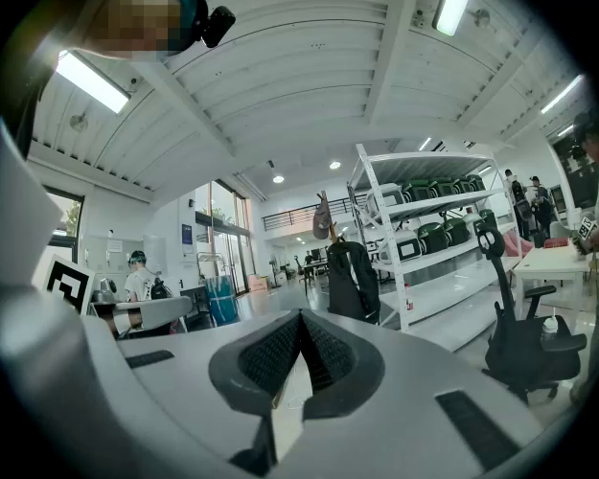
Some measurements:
Q: Let me know the depth of the cap @ <323, 218>. Report lengths in m.
A: roughly 0.99 m
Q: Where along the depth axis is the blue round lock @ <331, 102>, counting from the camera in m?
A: This image doesn't seem to have a blue round lock in it.
